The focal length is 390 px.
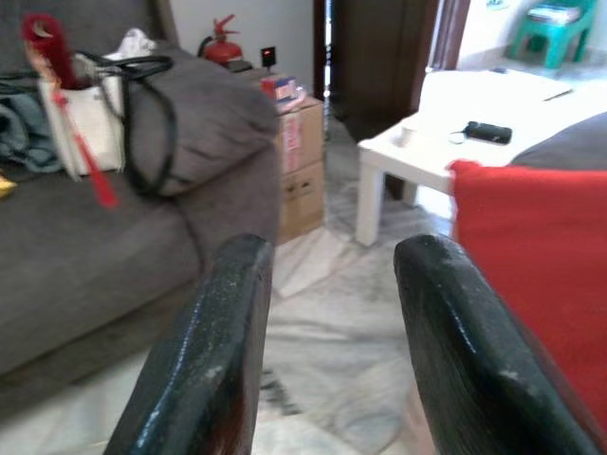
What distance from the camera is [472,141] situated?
3.087 feet

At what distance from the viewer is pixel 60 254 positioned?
590 millimetres

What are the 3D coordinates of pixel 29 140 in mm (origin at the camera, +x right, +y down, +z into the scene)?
(-497, -153, 692)

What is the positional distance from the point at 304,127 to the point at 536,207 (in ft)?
2.389

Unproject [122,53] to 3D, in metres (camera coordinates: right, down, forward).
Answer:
(-0.419, -0.392, 0.876)

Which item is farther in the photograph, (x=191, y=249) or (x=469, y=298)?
(x=191, y=249)

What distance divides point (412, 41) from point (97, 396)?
1149 millimetres

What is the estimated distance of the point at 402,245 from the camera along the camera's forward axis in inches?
3.81

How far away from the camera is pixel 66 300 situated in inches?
23.96

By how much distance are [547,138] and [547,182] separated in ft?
0.859

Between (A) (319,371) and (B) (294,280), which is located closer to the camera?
(A) (319,371)

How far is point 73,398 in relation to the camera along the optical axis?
80.3 centimetres

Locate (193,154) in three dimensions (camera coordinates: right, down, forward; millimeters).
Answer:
(-181, -114, 619)

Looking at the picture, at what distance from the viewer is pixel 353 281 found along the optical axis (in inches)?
41.10

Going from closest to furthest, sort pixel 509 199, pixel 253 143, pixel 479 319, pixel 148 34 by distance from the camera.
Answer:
pixel 479 319 → pixel 509 199 → pixel 253 143 → pixel 148 34

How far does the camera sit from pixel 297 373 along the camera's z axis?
841mm

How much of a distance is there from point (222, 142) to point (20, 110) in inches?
14.46

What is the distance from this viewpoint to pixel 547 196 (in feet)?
1.097

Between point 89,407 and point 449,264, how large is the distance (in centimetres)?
93.1

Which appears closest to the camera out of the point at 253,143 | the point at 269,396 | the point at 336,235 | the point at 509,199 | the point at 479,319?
the point at 479,319

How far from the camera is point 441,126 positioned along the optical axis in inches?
39.59

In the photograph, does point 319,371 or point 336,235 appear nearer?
point 319,371

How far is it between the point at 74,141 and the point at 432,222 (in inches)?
38.28
